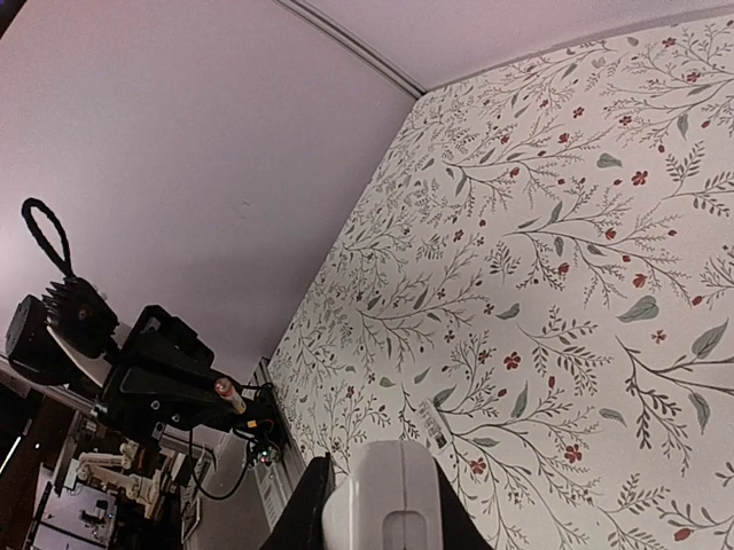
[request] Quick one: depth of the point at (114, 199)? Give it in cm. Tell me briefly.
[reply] Around 68.1 centimetres.
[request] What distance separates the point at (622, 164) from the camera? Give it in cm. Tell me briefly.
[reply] 30.4 centimetres.
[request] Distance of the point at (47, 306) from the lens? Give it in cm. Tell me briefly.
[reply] 17.5 centimetres or so.
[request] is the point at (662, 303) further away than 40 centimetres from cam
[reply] no
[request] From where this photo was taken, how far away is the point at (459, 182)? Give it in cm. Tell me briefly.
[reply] 52.9 centimetres or so.
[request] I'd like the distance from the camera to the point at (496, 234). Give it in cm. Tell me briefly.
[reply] I'd say 41.7 centimetres.
